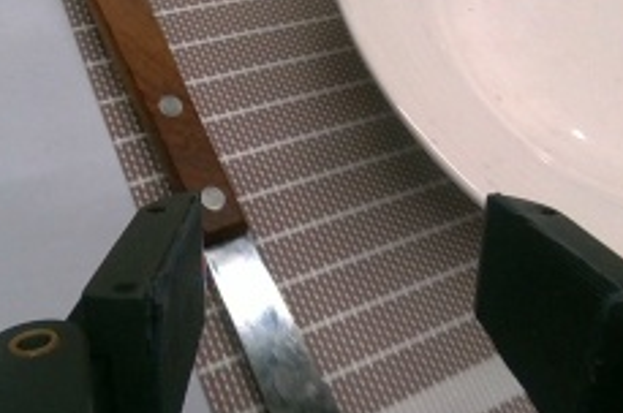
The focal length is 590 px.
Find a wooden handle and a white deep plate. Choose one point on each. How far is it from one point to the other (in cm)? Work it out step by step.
Wooden handle: at (129, 28), depth ≈ 16.3 cm
White deep plate: at (608, 47), depth ≈ 20.0 cm
Gap across the image ≈ 15.3 cm
Depth gap = 20.0 - 16.3 = 3.7 cm
Straight-line distance = √(gap across the image² + depth gap²) = √(15.3² + 3.7²) = 15.7 cm
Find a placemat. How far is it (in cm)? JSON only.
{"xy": [365, 221], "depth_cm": 16.4}
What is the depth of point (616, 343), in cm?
7.2
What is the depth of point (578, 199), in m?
0.146
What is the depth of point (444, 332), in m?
0.157
